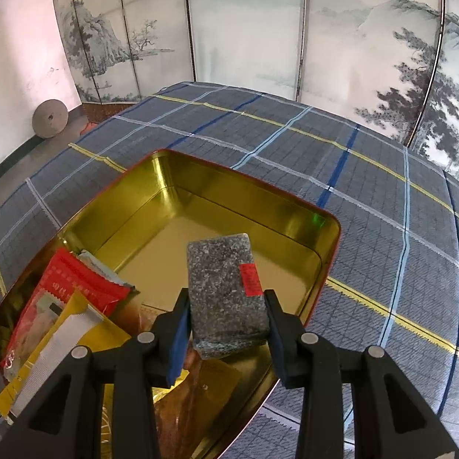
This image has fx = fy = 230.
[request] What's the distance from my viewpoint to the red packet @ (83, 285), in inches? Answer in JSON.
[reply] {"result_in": 4.4}
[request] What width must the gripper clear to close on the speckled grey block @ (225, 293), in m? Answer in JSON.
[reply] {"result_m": 0.034}
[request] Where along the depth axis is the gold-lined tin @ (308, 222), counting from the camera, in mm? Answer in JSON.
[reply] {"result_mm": 161}
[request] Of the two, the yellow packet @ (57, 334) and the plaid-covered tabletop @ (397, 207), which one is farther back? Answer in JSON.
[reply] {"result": "plaid-covered tabletop"}
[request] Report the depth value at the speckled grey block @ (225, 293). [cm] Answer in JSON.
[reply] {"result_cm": 10.3}
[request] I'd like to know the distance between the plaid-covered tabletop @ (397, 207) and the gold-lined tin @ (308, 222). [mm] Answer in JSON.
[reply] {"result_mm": 156}
